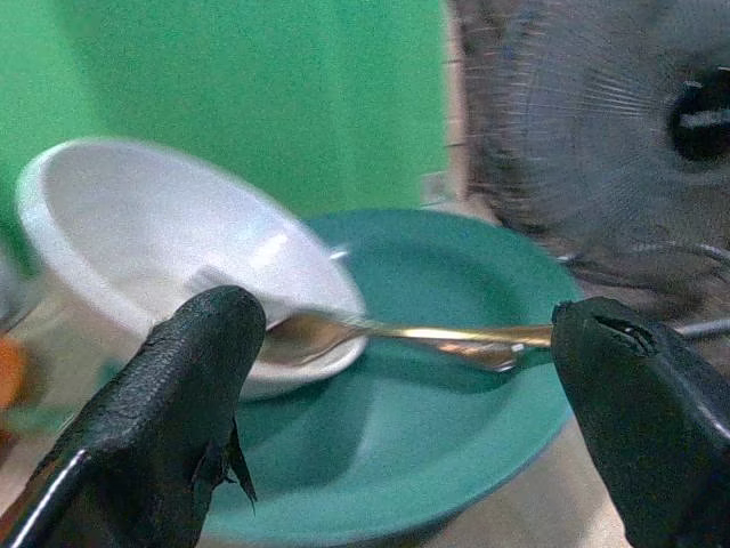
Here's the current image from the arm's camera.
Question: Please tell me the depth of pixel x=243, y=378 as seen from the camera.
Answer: The depth is 0.092 m.

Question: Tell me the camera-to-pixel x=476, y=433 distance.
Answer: Approximately 0.167 m.

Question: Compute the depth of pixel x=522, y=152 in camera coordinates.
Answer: The depth is 0.546 m.

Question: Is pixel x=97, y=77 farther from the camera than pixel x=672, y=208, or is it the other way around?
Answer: pixel x=672, y=208

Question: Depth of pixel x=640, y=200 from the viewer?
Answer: 0.546 m or so.

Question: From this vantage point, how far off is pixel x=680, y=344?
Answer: Estimated at 0.074 m.

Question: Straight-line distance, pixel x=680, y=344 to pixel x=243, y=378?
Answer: Around 0.077 m.

